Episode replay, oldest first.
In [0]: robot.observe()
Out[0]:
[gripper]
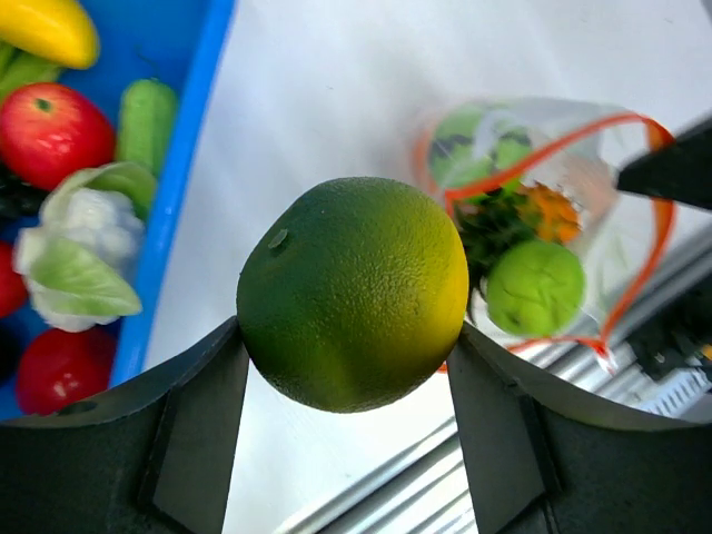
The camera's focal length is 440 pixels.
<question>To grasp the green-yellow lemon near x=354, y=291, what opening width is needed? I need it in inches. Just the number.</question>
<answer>2.8</answer>
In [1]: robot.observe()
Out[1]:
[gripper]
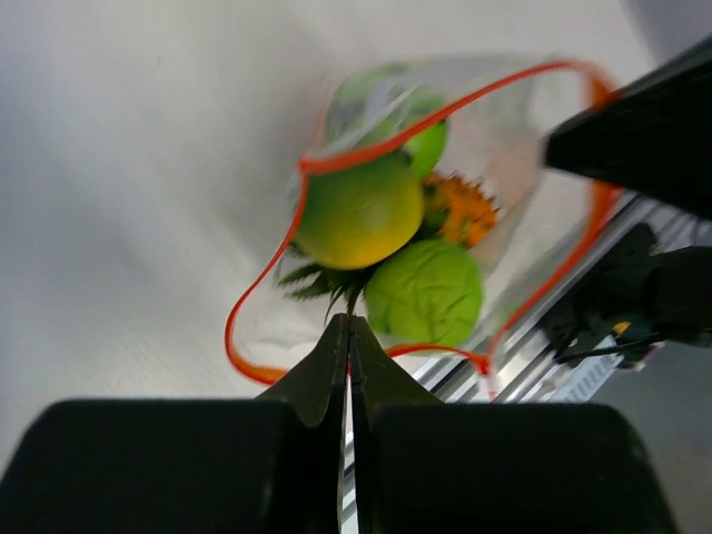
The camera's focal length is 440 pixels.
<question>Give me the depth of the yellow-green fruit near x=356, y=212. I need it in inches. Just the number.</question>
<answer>8.4</answer>
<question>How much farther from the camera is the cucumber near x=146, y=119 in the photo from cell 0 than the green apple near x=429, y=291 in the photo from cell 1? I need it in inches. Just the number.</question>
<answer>4.4</answer>
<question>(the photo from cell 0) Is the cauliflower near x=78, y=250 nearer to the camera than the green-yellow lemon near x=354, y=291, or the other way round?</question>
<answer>green-yellow lemon</answer>
